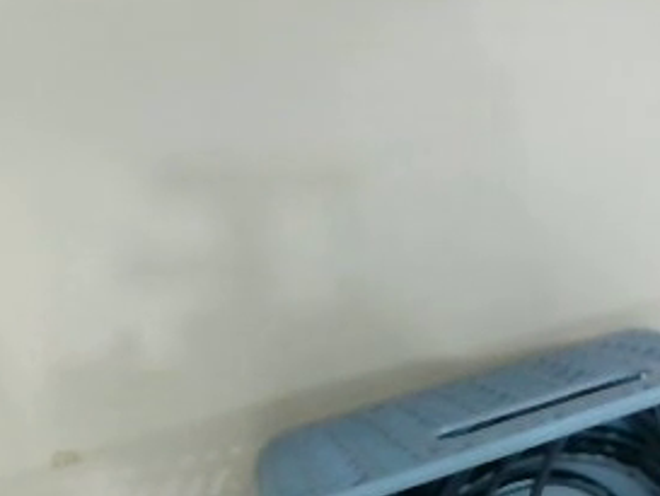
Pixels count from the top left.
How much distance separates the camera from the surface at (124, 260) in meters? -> Depth: 0.353 m.
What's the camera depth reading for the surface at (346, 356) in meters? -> Estimated at 0.369 m.
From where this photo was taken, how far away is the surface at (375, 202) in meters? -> Maybe 0.370 m.
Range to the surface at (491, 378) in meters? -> Depth: 0.362 m.
